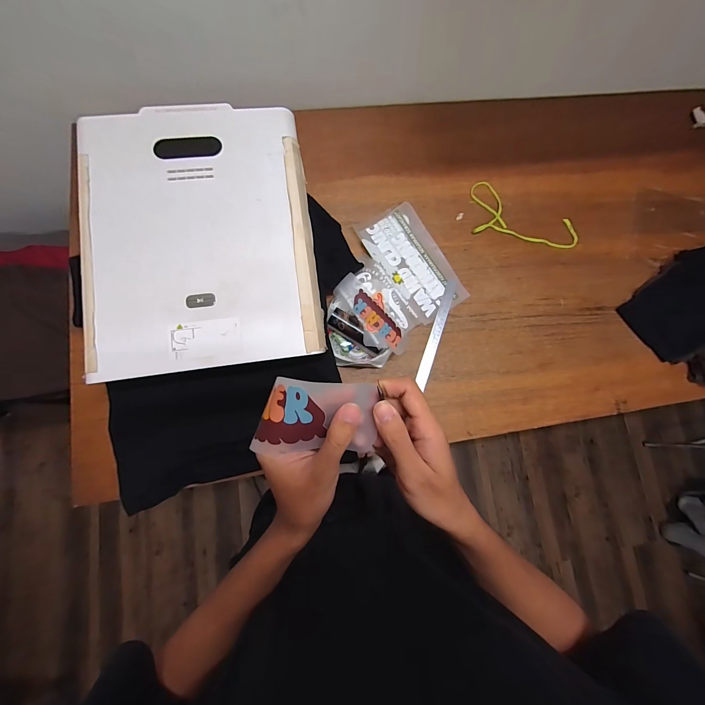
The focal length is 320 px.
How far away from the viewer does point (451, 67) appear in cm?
86.4

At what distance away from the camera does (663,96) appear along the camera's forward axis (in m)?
0.957

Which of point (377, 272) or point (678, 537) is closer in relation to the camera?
point (377, 272)

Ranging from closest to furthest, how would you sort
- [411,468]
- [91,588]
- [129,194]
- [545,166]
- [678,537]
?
1. [411,468]
2. [129,194]
3. [545,166]
4. [91,588]
5. [678,537]

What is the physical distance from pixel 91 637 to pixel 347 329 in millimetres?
1664

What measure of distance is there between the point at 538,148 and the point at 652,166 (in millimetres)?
348

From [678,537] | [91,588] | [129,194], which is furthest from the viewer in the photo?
[678,537]

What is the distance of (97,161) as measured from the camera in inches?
22.92

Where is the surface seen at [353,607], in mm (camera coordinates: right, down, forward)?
(1, 353, 441)

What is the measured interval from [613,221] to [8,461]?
7.593 ft

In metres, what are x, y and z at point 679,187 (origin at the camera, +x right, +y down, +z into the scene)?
(0.931, -0.469, 0.907)

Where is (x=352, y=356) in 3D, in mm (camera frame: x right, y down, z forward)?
(-1, 10, 723)

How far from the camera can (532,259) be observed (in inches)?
32.09

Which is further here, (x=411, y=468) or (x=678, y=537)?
(x=678, y=537)

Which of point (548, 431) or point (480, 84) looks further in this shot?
point (548, 431)

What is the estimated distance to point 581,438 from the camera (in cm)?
156.9

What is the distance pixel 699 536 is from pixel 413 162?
81.35 inches

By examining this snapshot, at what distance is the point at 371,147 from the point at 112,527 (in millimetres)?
1728

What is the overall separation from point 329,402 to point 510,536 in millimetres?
1664

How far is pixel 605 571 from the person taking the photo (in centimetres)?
150.1

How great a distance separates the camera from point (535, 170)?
2.862 ft

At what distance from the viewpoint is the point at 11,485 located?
4.271 ft

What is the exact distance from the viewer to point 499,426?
2.437 ft
